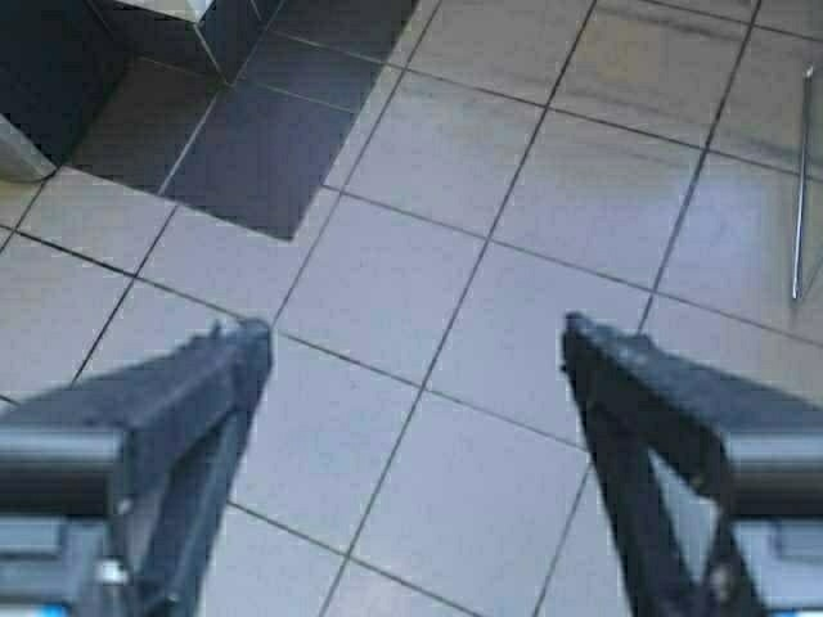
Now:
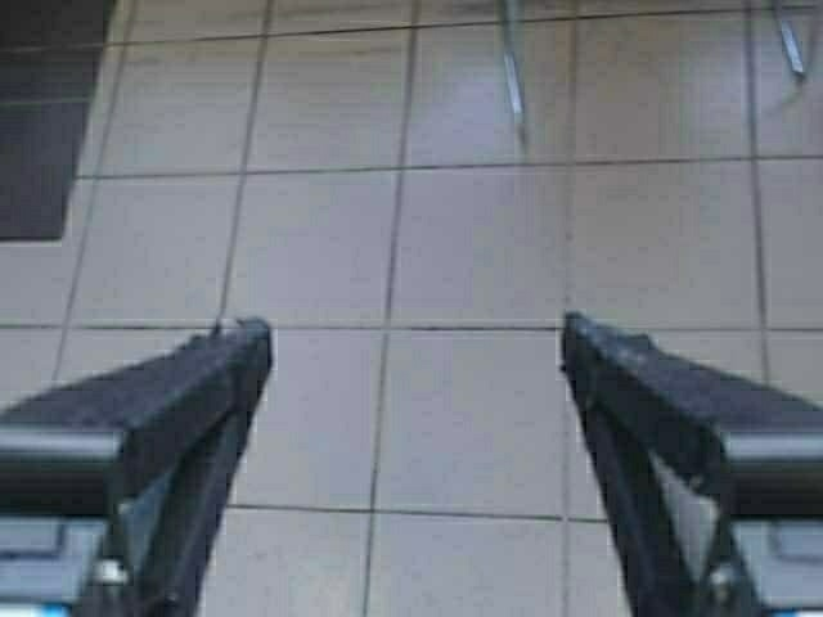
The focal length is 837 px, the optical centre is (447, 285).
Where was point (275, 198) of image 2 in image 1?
[511, 277]
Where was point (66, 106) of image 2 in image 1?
[331, 111]
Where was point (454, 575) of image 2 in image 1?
out of view
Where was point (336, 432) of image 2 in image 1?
[505, 542]
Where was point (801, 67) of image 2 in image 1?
out of view
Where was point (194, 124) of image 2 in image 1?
[452, 172]
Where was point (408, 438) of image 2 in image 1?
[577, 577]
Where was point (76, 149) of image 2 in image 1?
[328, 158]
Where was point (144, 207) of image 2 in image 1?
[378, 240]
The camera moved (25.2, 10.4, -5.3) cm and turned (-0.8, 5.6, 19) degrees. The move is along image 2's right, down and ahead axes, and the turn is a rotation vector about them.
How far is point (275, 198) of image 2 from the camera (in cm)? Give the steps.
In image 1: (511, 277)
Lens distortion: small
Corrected for the turn = (511, 277) rotated by (0.8, -5.6, -19) degrees = (423, 259)
Disparity in x = 423 − 275 = 148 px
Pixels from centre = 423 − 447 = -24 px
Depth = (focal length × move right − pixels from centre × move ahead) ÷ disparity = (837 × 25.2 − (-24) × (-5.3)) ÷ 148 = (21092.4 − 127.2) ÷ 148 = 20965.2 ÷ 148 = 141.7 cm
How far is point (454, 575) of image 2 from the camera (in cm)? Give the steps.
In image 1: out of view, so can't triangulate
Depth ≈ 118.6 cm
